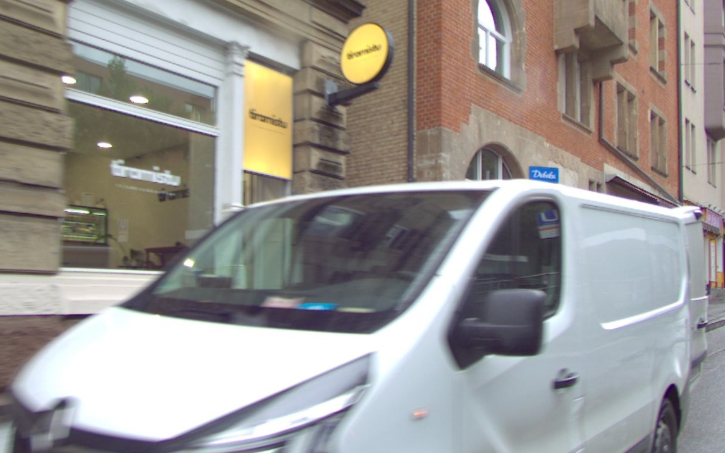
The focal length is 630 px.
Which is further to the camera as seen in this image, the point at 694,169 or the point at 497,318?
the point at 694,169

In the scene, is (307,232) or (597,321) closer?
(597,321)

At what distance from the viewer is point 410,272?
2.37m

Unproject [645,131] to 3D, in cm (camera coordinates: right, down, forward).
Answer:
(907, -290, 2262)

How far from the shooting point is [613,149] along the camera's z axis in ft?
65.3

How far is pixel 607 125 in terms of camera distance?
19.5m

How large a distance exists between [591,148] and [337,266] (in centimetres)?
1550

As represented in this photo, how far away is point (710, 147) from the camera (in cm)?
3145

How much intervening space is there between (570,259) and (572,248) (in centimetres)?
13

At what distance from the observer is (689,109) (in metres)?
28.0

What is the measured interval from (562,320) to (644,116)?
21628 mm

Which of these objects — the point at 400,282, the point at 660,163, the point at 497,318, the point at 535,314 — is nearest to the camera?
the point at 400,282

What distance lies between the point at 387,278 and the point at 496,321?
101 centimetres

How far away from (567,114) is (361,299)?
51.4 ft

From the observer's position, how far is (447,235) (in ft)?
8.09

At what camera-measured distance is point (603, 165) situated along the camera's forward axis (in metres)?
19.1

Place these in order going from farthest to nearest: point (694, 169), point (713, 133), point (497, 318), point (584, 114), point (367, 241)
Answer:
point (713, 133), point (694, 169), point (584, 114), point (367, 241), point (497, 318)

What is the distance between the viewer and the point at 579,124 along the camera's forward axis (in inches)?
694

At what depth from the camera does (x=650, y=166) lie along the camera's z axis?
22.9 m

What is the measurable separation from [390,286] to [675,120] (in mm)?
26502

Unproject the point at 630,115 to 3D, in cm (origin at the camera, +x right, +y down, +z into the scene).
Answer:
(847, -338, 2225)

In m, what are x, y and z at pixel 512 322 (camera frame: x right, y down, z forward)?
(0.72, 0.47, 3.24)

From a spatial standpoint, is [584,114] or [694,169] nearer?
[584,114]
